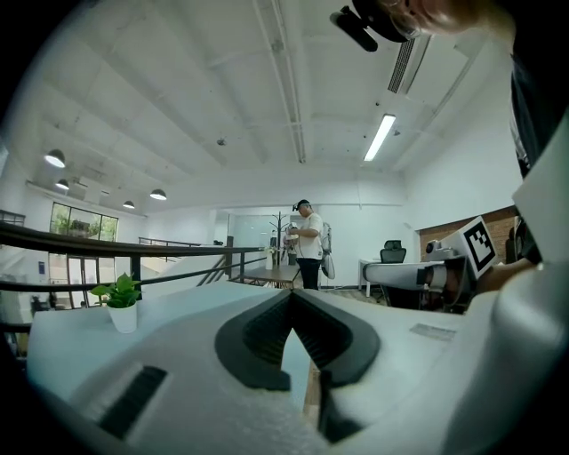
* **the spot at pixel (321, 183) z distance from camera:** 11 feet
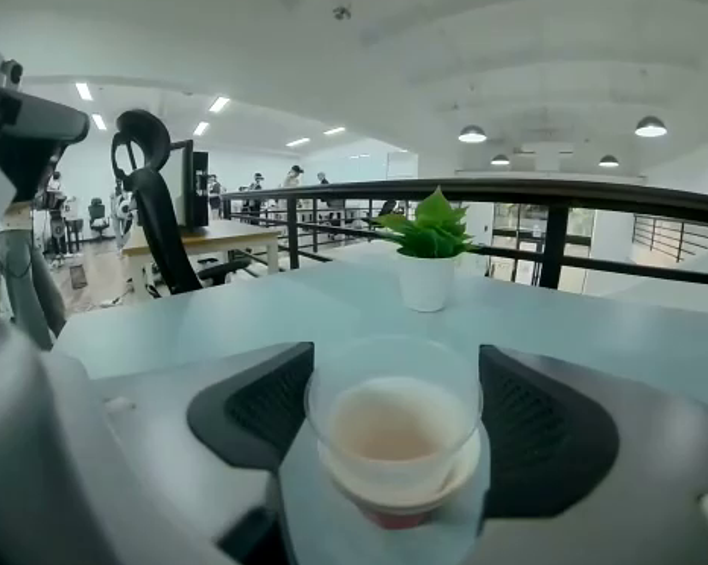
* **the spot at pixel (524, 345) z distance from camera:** 1 foot
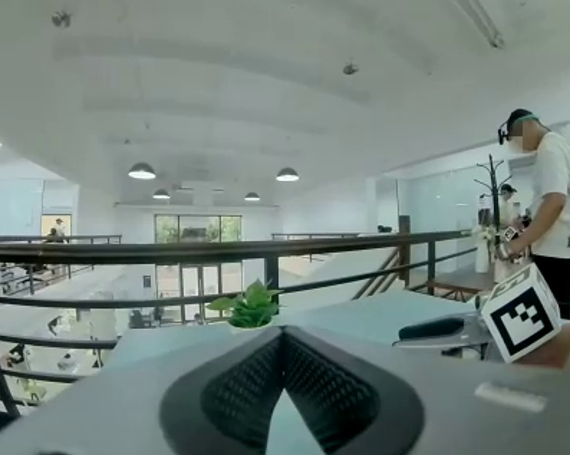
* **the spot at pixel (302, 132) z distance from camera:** 17 feet
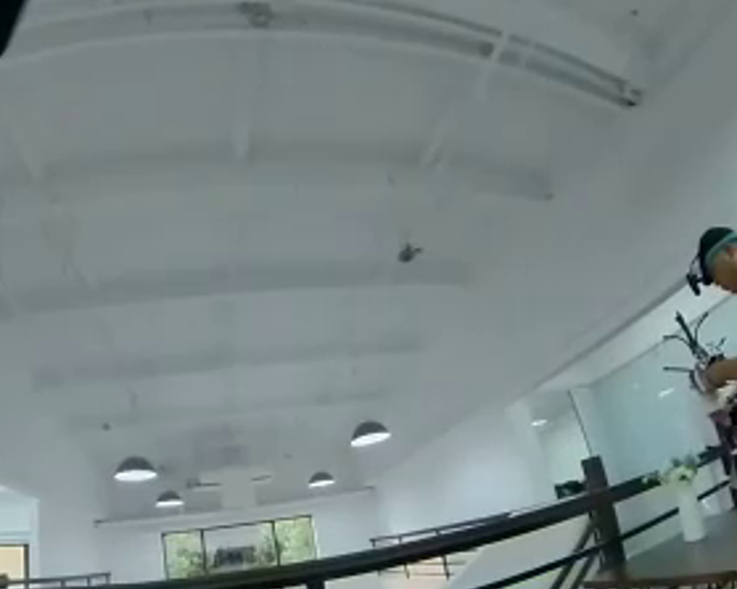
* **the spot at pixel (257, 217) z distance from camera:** 11 feet
